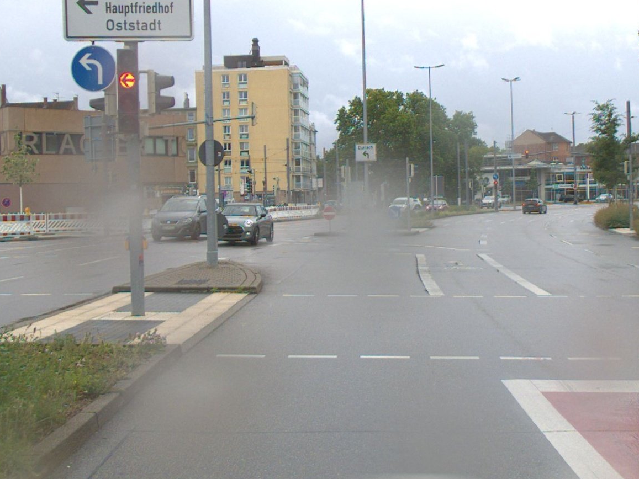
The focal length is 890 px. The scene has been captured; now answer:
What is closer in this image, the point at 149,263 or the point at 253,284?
the point at 253,284

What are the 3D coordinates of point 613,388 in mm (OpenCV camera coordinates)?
(2436, 1176, 7353)

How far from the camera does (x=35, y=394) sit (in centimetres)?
562

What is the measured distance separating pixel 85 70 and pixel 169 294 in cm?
426

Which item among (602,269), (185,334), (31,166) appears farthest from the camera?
(31,166)

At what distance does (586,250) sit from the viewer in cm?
2683

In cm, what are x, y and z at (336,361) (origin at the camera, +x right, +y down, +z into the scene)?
(17, 114, 883)

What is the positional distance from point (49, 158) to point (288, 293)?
47208 mm

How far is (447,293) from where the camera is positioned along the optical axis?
50.7ft

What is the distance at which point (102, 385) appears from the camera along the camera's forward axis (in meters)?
6.79

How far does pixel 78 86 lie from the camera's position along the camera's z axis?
39.1 feet

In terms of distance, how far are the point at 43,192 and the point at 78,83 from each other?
49.0m

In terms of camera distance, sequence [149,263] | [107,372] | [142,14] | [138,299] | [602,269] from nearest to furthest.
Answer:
[107,372]
[142,14]
[138,299]
[602,269]
[149,263]

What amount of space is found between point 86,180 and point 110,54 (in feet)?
165

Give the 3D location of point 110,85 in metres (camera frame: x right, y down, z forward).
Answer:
(-2.79, -1.97, 11.95)

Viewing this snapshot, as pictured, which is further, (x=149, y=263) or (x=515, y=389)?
(x=149, y=263)

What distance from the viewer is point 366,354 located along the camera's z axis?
29.5 ft

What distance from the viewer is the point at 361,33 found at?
40.3m

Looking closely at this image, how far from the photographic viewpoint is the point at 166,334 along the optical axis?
10.5 meters

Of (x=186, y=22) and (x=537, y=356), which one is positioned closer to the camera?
(x=537, y=356)

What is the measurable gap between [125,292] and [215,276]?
253 cm

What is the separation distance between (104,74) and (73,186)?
49889 millimetres

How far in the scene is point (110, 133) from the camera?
1865 inches
